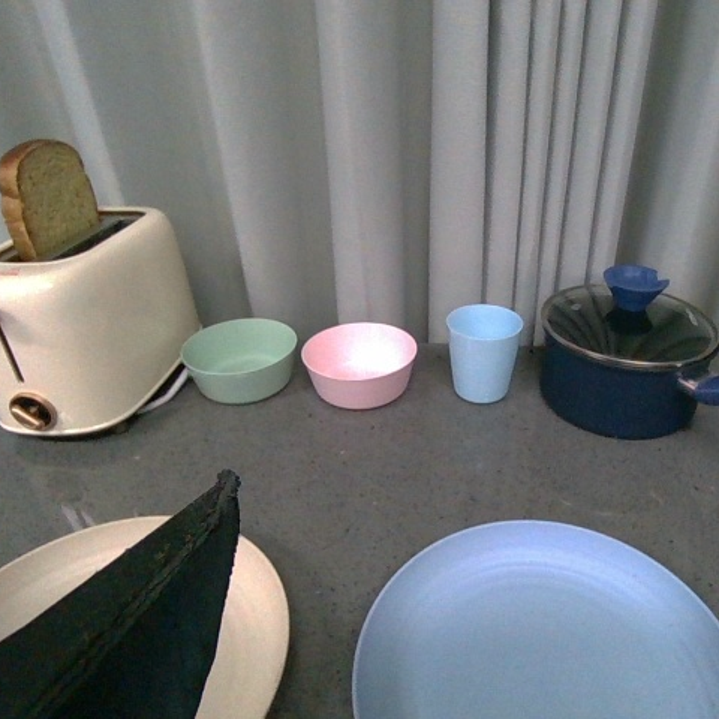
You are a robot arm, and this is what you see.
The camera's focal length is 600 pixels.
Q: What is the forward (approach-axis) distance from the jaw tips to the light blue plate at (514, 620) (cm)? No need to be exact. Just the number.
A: 17
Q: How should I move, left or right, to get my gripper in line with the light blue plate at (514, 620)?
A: right
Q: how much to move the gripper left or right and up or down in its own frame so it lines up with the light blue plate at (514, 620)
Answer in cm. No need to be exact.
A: right by 4, down by 26
